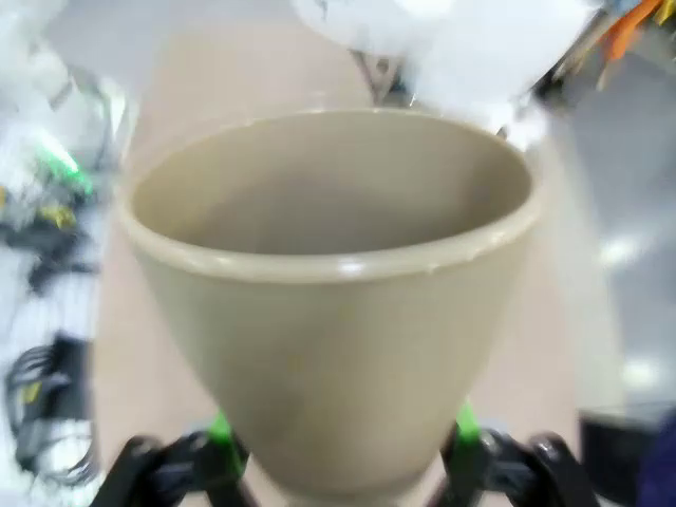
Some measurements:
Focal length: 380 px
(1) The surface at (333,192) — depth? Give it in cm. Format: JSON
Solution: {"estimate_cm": 12}
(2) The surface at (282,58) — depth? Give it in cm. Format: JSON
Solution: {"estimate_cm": 53}
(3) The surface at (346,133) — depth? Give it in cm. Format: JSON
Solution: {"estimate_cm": 11}
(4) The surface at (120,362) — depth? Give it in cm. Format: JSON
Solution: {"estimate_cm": 37}
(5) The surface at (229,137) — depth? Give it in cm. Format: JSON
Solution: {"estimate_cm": 10}
